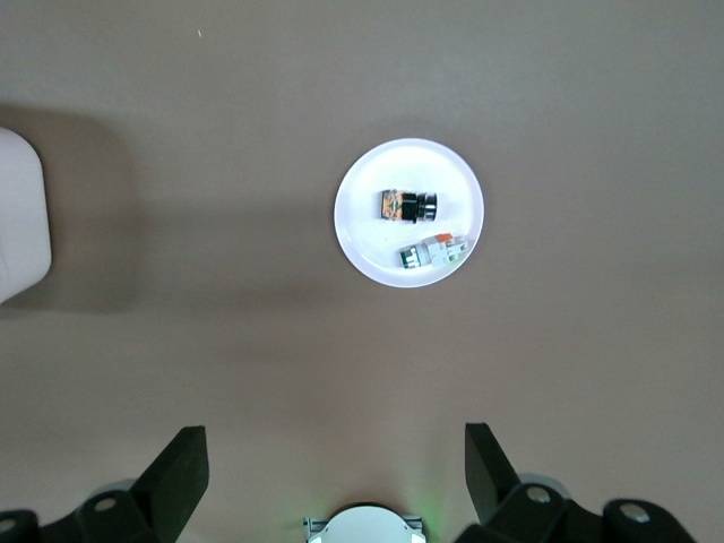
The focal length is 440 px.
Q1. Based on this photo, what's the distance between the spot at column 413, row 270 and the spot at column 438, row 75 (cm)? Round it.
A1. ~23 centimetres

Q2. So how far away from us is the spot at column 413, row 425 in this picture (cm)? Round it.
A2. ~64 centimetres

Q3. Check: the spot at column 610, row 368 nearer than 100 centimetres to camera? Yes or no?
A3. yes

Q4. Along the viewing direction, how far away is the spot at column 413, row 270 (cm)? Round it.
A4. ~56 centimetres

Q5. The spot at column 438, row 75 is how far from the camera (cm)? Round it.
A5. ~51 centimetres

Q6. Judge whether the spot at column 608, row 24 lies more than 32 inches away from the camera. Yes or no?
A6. no

